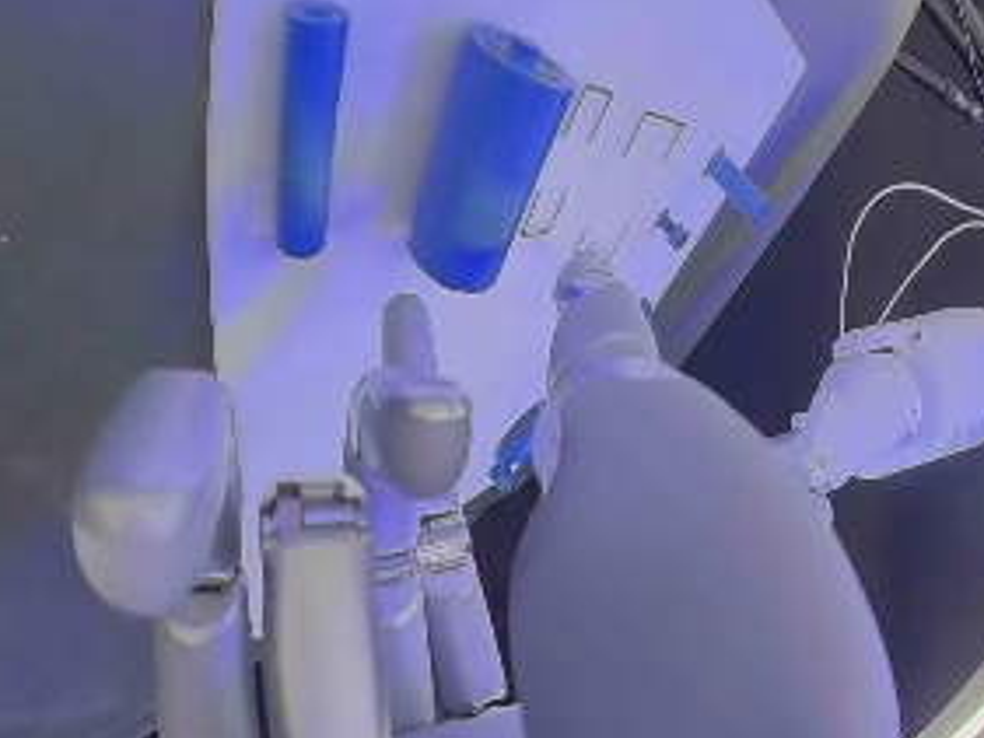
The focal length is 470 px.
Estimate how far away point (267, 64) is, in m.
0.084
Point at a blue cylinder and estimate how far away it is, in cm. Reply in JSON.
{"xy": [502, 113], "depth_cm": 11.2}
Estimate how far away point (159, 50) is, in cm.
6.8
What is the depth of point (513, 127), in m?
0.115
